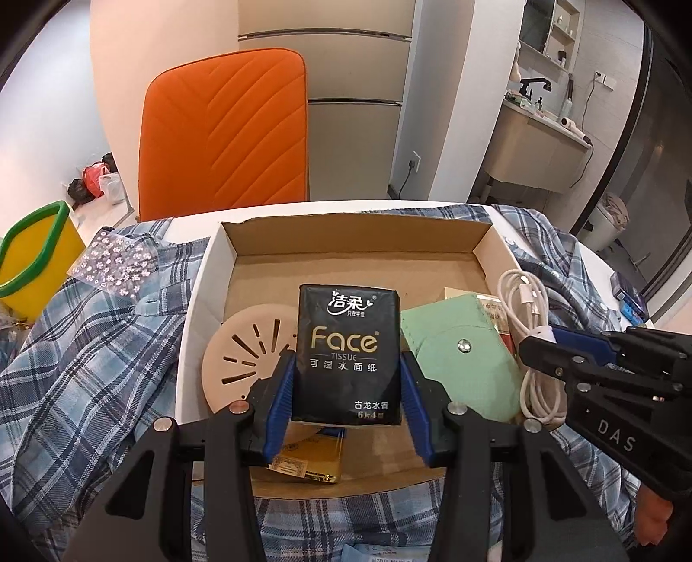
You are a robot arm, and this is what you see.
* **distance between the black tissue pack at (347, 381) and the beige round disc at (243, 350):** 0.065m.
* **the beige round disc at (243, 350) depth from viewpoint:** 0.135m.
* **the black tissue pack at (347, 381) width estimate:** 0.043m.
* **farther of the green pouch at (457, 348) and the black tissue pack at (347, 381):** The green pouch.
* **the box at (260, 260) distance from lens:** 0.215m.
